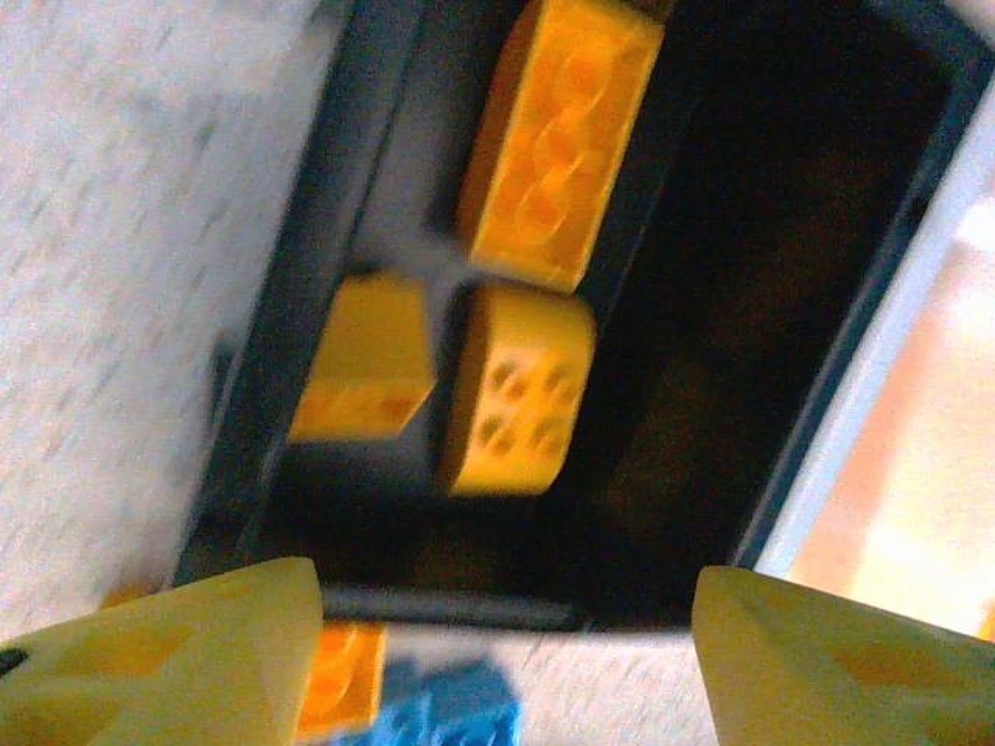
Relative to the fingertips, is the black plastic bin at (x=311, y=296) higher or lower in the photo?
Higher.
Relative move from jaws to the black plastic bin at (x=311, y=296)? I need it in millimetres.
Left 27 millimetres / up 45 millimetres / forward 10 millimetres.
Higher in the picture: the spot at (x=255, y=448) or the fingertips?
The spot at (x=255, y=448).
